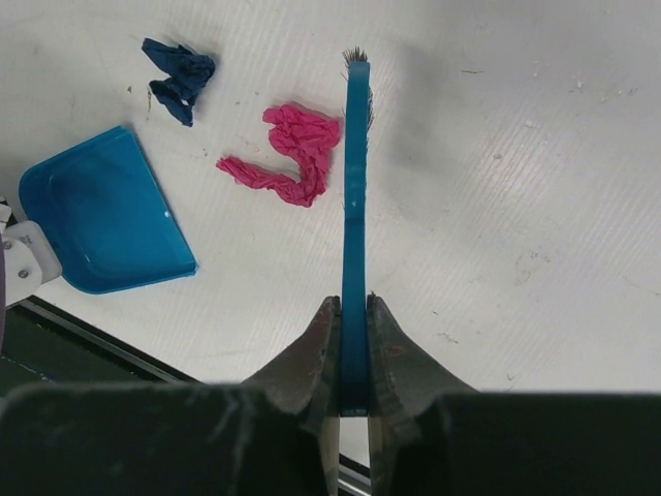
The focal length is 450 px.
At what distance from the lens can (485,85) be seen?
0.276 meters

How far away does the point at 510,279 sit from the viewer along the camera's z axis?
32.0 cm

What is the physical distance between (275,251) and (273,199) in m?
0.043

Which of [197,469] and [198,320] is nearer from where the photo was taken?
[197,469]

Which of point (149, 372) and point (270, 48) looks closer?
point (270, 48)

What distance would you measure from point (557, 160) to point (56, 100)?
37.6 centimetres

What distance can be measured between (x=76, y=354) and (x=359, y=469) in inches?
12.19

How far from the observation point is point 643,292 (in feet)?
0.980

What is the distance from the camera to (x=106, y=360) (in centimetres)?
46.3

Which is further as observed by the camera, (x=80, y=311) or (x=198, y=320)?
(x=80, y=311)

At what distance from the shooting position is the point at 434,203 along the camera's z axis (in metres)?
0.313

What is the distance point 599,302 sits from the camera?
309 millimetres

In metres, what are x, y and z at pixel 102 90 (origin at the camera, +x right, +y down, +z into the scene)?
(-0.172, -0.120, 0.347)

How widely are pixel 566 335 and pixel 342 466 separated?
24.4 centimetres

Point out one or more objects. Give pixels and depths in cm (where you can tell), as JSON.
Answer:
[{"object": "brush", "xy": [355, 186]}, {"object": "dustpan", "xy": [101, 212], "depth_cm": 39.0}]

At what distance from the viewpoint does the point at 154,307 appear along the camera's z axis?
0.416 meters

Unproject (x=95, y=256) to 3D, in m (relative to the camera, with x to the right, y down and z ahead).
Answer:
(-0.210, 0.007, 0.411)

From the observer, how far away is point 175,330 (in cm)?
42.0
